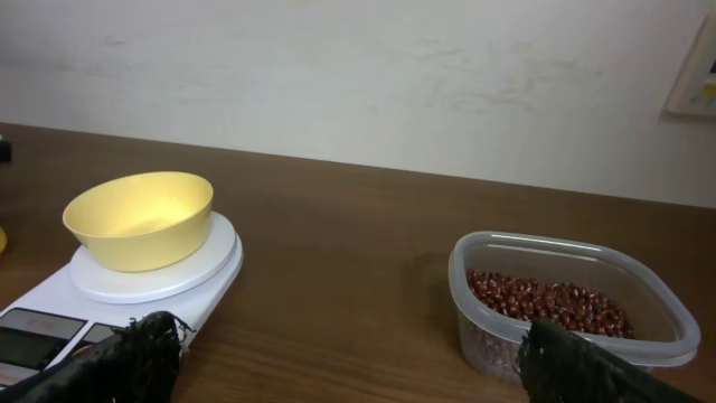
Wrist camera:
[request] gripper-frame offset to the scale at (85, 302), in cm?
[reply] 22.2 cm to the left, 12.7 cm down, 16.0 cm forward
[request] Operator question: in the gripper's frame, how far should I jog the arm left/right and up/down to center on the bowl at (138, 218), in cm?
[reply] 22.4 cm to the left, 9.9 cm down
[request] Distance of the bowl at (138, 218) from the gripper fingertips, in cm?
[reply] about 35.4 cm
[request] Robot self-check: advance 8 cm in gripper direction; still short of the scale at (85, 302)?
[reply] yes
